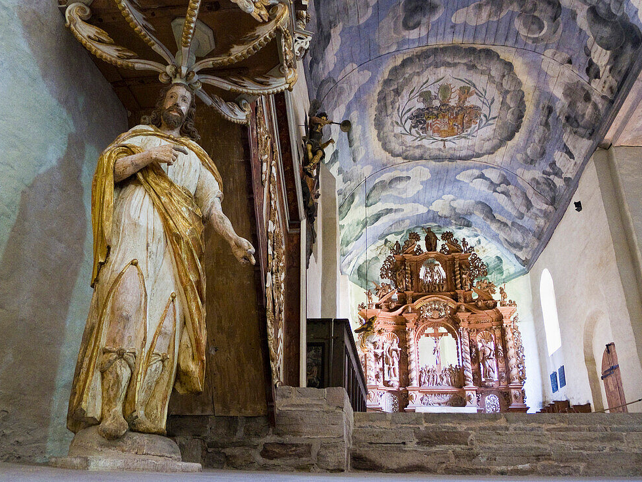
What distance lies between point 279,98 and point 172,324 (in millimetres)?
3172

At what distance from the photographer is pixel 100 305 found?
2064 mm

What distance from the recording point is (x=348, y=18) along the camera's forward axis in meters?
8.54

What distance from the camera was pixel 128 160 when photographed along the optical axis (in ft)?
7.45

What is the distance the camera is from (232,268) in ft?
10.5

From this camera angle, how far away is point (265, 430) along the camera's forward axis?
3.43m

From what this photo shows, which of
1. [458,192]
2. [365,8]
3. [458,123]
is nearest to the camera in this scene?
[365,8]

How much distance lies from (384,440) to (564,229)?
9334mm

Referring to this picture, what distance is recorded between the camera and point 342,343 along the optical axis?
6.30 metres

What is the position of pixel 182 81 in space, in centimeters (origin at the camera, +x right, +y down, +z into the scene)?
(-66, -76, 269)

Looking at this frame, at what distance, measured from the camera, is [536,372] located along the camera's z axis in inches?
584

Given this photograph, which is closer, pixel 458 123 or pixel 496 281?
pixel 458 123

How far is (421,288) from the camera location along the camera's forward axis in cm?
1555

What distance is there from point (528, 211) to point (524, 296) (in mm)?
3389

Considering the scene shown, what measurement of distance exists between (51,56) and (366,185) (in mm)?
10893

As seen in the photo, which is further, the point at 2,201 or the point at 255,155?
the point at 255,155

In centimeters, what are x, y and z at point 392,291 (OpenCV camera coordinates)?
(197, 138, 1530)

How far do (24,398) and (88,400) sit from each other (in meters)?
0.64

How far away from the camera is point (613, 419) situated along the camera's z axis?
458 centimetres

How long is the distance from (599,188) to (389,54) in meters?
4.31

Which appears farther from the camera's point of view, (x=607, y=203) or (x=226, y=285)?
(x=607, y=203)

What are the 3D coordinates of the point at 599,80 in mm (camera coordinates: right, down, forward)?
(4455, -2563, 8842)

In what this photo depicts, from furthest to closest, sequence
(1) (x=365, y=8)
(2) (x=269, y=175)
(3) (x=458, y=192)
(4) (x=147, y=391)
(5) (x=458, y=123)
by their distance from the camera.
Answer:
(3) (x=458, y=192)
(5) (x=458, y=123)
(1) (x=365, y=8)
(2) (x=269, y=175)
(4) (x=147, y=391)
